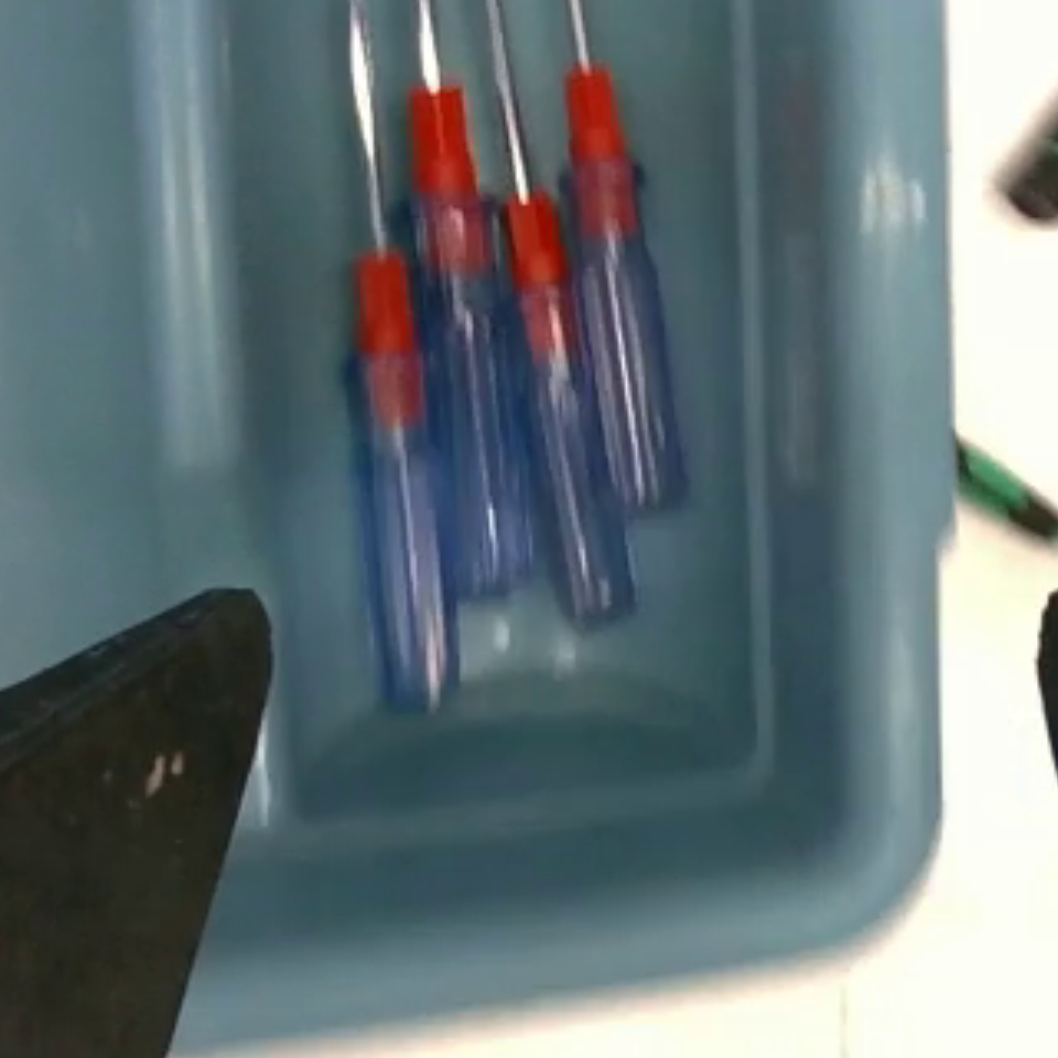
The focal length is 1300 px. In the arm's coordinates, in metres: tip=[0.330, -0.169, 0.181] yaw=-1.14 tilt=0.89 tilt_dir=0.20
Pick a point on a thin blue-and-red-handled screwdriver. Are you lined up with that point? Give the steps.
Thin blue-and-red-handled screwdriver: at (461, 256)
Where the gripper would land if lowered straight down: (496, 529)
Offset right in the image ≈ -0.008 m
Offset up in the image ≈ 0.062 m
Image right, in the arm's axes = (cos(yaw), sin(yaw)) = (cos(-1.14), sin(-1.14)) = (0.418, -0.909)
Image up, in the arm's axes = (-sin(yaw), cos(yaw)) = (0.909, 0.418)
Move = offset right * image right + offset up * image up = -0.008 * (0.418, -0.909) + 0.062 * (0.909, 0.418) = (0.053, 0.033) m
New position = tip + move = (0.330, -0.169) + (0.053, 0.033) = (0.383, -0.136) m
Length of the move = sqrt(0.053^2 + 0.033^2) = 0.062 m
Lined up (within 0.02 m)? 0.062 >= 0.02, so no
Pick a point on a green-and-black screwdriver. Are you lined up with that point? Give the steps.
Green-and-black screwdriver: at (990, 487)
Where the gripper would land if lowered straight down: (496, 529)
Offset right in the image ≈ 0.132 m
Offset up in the image ≈ 0.007 m
Image right, in the arm's axes = (cos(yaw), sin(yaw)) = (cos(-1.14), sin(-1.14)) = (0.418, -0.909)
Image up, in the arm's axes = (-sin(yaw), cos(yaw)) = (0.909, 0.418)
Move = offset right * image right + offset up * image up = 0.132 * (0.418, -0.909) + 0.007 * (0.909, 0.418) = (0.062, -0.117) m
New position = tip + move = (0.330, -0.169) + (0.062, -0.117) = (0.392, -0.286) m
Length of the move = sqrt(0.062^2 + (-0.117)^2) = 0.132 m
Lined up (within 0.02 m)? 0.132 >= 0.02, so no
